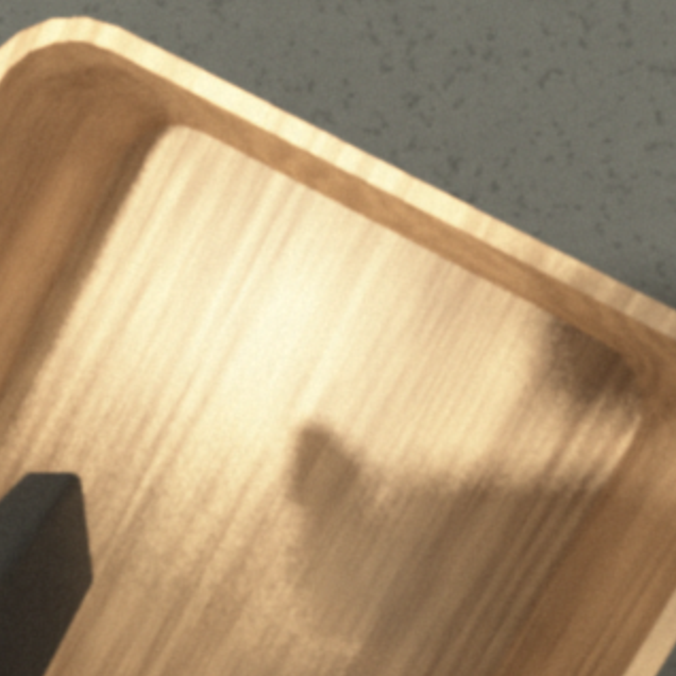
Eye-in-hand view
State the up/down offset of the surface at [324, 670] from the gripper's pointing line in the end effector's frame.
[A] up: 3.3 inches
[B] down: 3.3 inches
=> B
Give the distance from the end effector fingertips to the bin at [266, 424].
[A] 3.6 inches
[B] 1.9 inches
=> A
Would you need to slide right to line up with the surface at [324, 670]?
[A] No
[B] Yes
=> A
